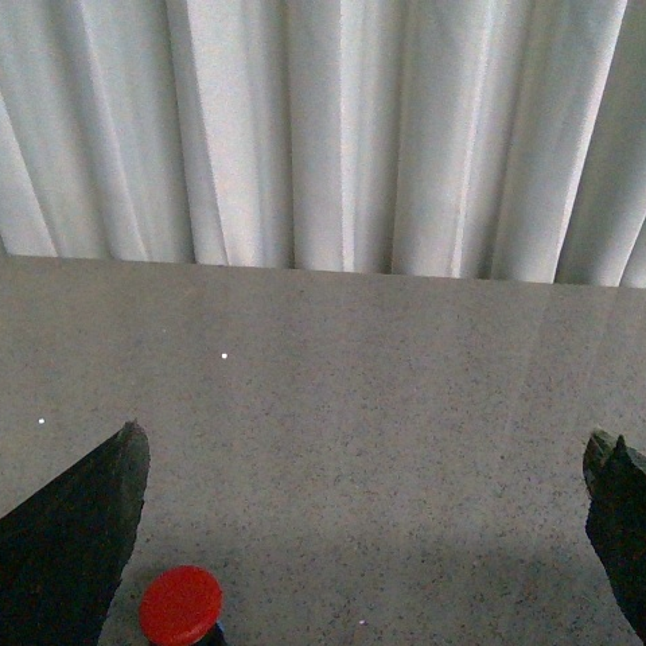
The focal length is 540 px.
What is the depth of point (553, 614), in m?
0.305
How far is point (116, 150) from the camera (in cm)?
63.4
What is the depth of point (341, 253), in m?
0.688
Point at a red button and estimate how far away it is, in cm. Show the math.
Pixel: (181, 607)
Edges: (139, 605), (222, 605)
Apparent size = 222 - 139 = 83 px
True size: about 3.8 cm
Distance = focal length * true size / apparent size = 540 * 3.8 / 83 = 24.7 cm
